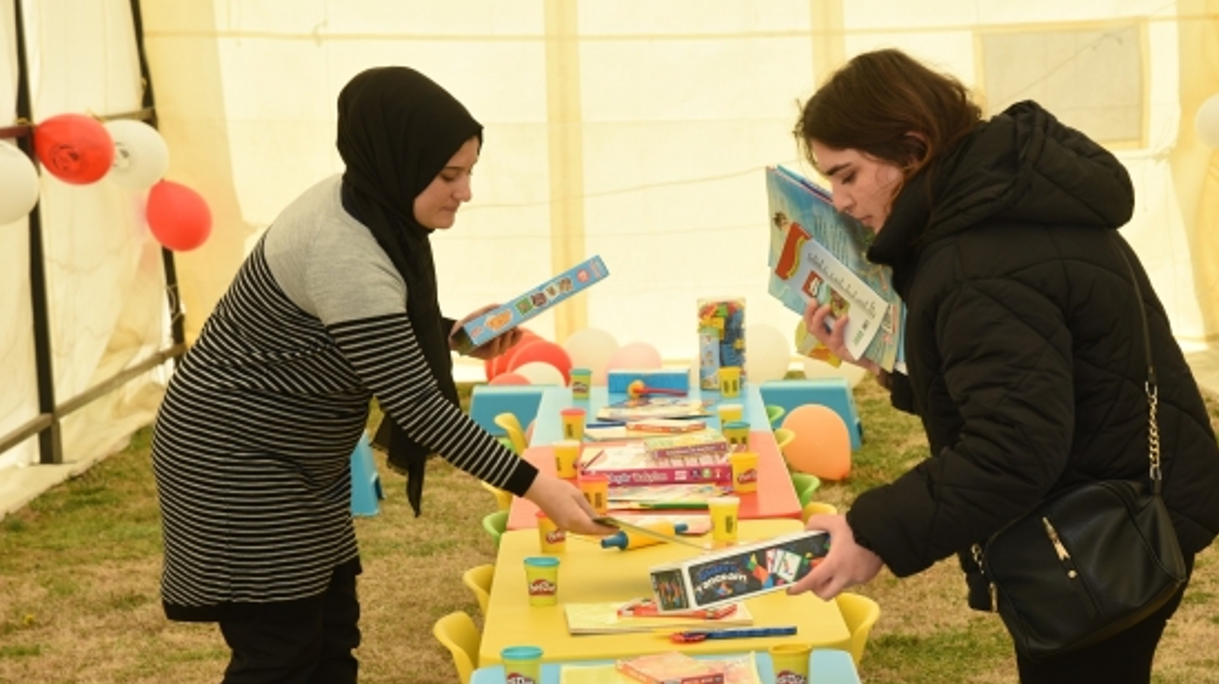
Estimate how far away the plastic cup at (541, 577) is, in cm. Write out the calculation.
Edge pixels: (541, 555), (541, 606)
Actual span ≈ 10.1 cm
Apparent span = 606 − 555 = 51 px
Focal length ≈ 1720 px
Distance = focal length × actual span ÷ apparent span = 1720 × 10.1 ÷ 51 = 340.6 cm
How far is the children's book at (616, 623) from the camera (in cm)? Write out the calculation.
Edge pixels: (566, 620), (749, 612)
Actual span ≈ 34.9 cm
Apparent span = √((749 − 566)² + (620 − 612)²) = 183 px
Distance = focal length × actual span ÷ apparent span = 1720 × 34.9 ÷ 183 = 328.0 cm
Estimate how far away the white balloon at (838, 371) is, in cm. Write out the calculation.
Edge pixels: (802, 360), (867, 373)
Actual span ≈ 32.2 cm
Apparent span = √((867 − 802)² + (373 − 360)²) = 66 px
Distance = focal length × actual span ÷ apparent span = 1720 × 32.2 ÷ 66 = 839.2 cm
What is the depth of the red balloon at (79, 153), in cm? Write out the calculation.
Edge pixels: (35, 148), (115, 149)
Actual span ≈ 33.2 cm
Apparent span = √((115 − 35)² + (149 − 148)²) = 80 px
Distance = focal length × actual span ÷ apparent span = 1720 × 33.2 ÷ 80 = 713.8 cm
